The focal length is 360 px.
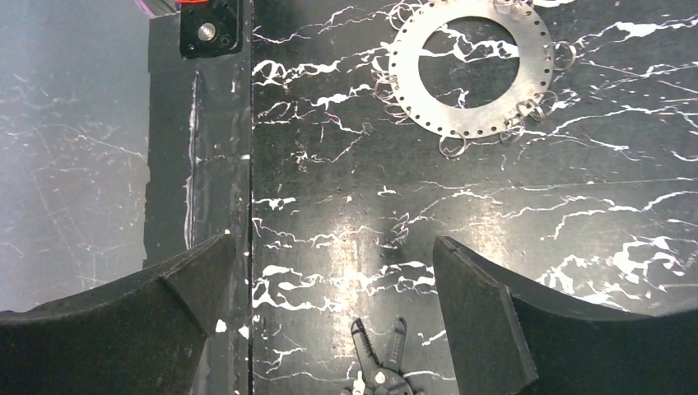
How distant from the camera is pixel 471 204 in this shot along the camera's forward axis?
30.3 cm

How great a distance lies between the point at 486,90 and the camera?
310mm

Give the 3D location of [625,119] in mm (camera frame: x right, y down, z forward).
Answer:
(222, -66, 284)

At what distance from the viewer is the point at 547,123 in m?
0.296

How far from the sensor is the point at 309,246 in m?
0.330

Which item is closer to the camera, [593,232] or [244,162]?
[593,232]

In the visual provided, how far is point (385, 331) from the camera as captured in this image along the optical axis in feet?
1.007

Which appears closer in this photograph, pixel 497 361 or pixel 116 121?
pixel 497 361

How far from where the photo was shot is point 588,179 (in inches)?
11.23

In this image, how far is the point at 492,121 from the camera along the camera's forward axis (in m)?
0.306

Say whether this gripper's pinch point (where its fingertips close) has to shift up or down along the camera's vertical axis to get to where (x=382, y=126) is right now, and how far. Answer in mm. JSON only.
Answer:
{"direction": "up", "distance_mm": 86}

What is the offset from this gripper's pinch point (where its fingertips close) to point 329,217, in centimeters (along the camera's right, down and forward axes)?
(-1.0, -0.2, 17.9)

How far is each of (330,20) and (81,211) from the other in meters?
0.338

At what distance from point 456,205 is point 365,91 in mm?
134

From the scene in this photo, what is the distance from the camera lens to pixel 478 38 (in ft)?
1.038

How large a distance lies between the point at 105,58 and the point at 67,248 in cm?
22.0

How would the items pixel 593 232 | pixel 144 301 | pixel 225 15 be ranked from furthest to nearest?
1. pixel 225 15
2. pixel 593 232
3. pixel 144 301

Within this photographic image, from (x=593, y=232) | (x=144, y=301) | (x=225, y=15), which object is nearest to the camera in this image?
(x=144, y=301)

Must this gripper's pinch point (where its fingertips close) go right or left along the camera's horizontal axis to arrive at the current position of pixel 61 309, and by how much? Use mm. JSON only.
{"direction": "left", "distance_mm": 53}

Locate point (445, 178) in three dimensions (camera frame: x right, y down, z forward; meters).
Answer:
(0.083, -0.019, 0.310)

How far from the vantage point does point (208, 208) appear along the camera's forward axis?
1.174 ft

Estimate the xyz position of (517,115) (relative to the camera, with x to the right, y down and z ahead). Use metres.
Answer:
(0.143, -0.073, 0.302)

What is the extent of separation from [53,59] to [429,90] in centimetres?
44.5

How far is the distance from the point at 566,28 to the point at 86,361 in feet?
1.234

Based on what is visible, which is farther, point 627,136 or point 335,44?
point 335,44

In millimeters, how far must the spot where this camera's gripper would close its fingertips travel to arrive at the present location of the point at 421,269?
176

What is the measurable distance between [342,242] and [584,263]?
19.8 centimetres
